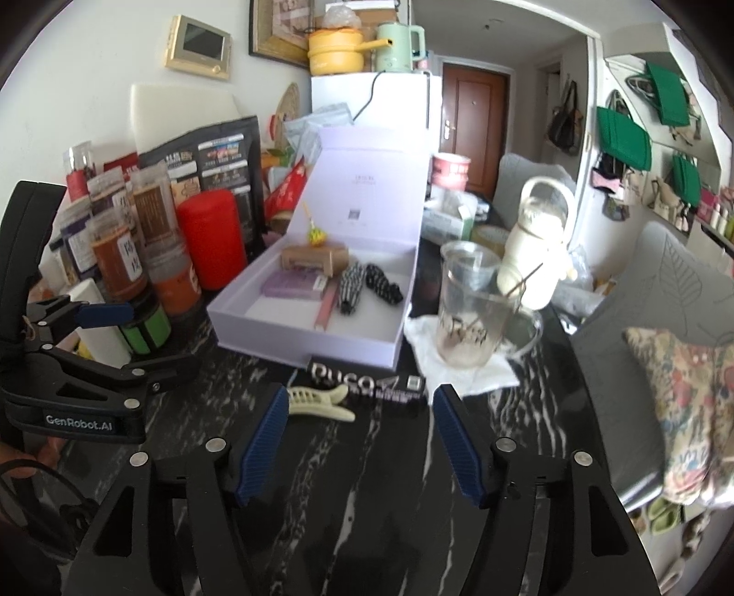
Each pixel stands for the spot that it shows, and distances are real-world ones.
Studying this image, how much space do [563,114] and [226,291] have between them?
241.1 centimetres

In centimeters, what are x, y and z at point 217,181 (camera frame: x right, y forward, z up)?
(-25.7, 42.0, 23.6)

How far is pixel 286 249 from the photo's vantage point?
43.1cm

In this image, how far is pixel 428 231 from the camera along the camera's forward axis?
1.824 ft

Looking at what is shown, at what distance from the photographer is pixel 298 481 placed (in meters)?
0.20

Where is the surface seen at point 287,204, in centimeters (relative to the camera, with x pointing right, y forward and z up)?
(-13.5, 48.3, 20.1)

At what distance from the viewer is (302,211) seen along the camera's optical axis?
46.6cm

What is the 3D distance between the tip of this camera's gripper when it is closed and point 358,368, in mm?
142

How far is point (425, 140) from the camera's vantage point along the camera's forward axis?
1.480 ft

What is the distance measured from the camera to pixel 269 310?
1.242 feet

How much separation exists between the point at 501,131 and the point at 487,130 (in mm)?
201

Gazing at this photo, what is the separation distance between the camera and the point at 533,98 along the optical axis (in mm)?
1955

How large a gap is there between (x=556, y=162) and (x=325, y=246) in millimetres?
2428

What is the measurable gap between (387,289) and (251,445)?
31.9cm

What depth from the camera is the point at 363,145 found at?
493 millimetres

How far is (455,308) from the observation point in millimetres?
254

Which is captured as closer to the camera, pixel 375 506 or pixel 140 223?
pixel 375 506

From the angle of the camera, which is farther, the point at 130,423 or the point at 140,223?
the point at 140,223

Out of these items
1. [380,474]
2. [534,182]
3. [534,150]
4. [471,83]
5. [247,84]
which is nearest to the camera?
[380,474]

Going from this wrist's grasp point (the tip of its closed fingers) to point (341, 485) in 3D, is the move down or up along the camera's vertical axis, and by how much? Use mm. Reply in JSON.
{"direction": "down", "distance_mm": 106}

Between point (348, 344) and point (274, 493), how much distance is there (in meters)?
0.15

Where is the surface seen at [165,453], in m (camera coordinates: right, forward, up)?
(-0.194, 0.206, -0.140)

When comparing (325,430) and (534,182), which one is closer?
(325,430)

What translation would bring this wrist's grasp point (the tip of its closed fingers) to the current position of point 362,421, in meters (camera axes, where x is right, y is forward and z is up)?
(0.000, 0.124, -0.066)

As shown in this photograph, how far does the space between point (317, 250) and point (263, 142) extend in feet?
1.42

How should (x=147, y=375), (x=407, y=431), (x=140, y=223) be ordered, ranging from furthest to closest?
(x=140, y=223)
(x=407, y=431)
(x=147, y=375)

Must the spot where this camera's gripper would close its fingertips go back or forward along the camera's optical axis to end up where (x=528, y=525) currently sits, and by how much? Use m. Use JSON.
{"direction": "back", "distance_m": 0.087}
